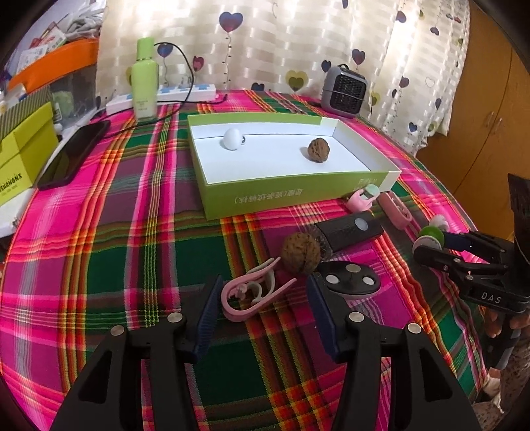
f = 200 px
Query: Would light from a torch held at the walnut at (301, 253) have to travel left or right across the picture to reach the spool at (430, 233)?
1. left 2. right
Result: 2
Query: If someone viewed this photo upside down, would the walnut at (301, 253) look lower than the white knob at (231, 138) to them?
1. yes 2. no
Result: 2
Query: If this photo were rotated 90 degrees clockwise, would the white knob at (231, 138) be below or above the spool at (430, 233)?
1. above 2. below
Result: 1
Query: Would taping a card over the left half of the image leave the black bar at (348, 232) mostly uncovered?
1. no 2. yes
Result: 2
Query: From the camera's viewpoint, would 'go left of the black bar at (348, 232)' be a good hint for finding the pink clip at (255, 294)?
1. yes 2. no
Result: 1
